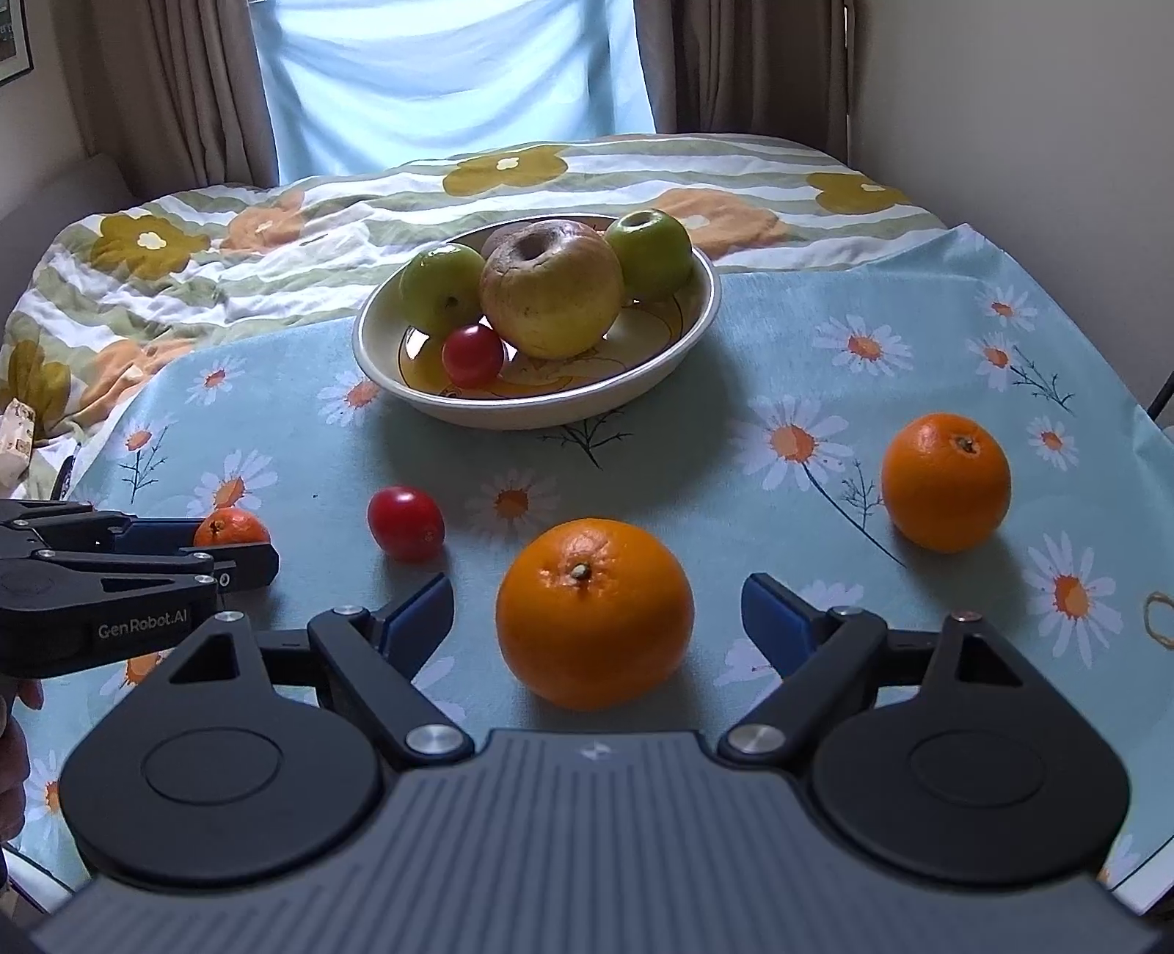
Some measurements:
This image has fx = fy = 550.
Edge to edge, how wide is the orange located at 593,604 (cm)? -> 5.8 centimetres.
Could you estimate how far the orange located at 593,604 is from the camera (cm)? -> 14.3 centimetres.
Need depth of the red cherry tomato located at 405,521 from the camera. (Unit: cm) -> 19.8 centimetres.
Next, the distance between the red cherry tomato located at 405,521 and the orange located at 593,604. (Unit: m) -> 0.091 metres.
